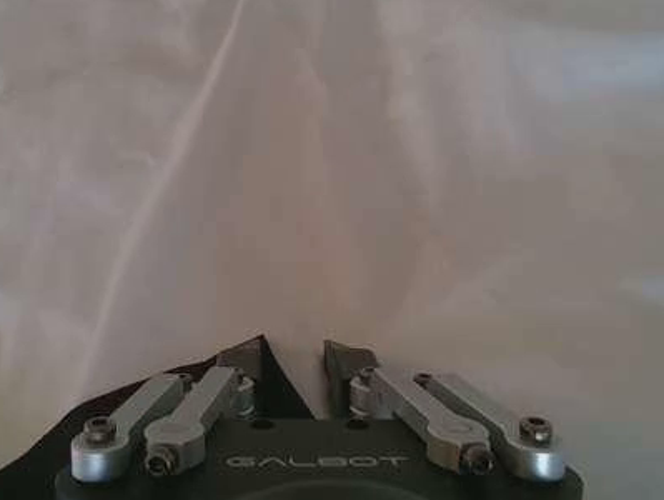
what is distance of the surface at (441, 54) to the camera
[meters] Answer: The camera sees the surface at (441, 54) at a depth of 0.315 m.
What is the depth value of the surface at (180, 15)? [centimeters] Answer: Looking through the camera, the surface at (180, 15) is about 42.9 cm away.
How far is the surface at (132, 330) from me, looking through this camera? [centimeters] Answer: In this image, the depth of the surface at (132, 330) is roughly 24.7 cm.
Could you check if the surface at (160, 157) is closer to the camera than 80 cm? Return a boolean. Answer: true
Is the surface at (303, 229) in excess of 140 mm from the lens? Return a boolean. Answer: true
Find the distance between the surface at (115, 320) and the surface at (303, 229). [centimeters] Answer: Taking depth into account, the surface at (115, 320) and the surface at (303, 229) are 8.3 cm apart.
